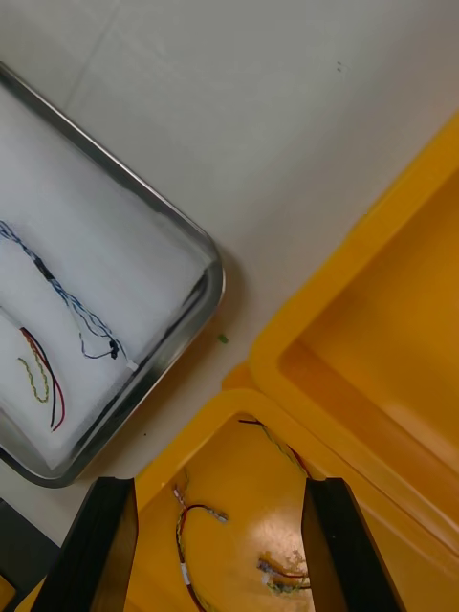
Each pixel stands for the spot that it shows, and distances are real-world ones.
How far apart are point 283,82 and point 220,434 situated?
251 millimetres

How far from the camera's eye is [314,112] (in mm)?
233

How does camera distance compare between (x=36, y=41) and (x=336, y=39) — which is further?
(x=36, y=41)

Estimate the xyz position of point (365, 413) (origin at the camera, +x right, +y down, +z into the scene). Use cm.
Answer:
(9.5, 7.1, 24.6)

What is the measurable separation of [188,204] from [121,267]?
0.068 meters

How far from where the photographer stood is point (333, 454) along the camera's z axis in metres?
0.211

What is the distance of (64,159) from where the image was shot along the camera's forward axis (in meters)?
0.269

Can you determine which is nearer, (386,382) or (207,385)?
(386,382)

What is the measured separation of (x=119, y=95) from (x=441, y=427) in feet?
1.045

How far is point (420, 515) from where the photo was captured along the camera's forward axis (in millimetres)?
209

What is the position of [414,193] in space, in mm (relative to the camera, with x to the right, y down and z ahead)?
(89, -52, 173)

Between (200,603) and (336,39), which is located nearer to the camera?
(336,39)

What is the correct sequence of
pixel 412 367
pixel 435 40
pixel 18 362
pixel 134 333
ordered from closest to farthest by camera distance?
pixel 435 40, pixel 412 367, pixel 134 333, pixel 18 362

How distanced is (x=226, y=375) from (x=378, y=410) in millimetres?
111

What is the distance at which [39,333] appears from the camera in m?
0.306

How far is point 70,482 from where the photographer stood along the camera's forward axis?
0.303 m

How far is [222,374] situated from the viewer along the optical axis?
28.8cm

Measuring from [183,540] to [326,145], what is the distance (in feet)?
1.095

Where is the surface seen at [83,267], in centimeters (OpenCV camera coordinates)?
(-10.4, -2.9, 28.5)

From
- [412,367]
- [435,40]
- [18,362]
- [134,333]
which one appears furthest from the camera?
[18,362]

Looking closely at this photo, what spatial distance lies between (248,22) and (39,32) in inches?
5.71

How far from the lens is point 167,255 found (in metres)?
0.270

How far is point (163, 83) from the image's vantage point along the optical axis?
0.247 meters
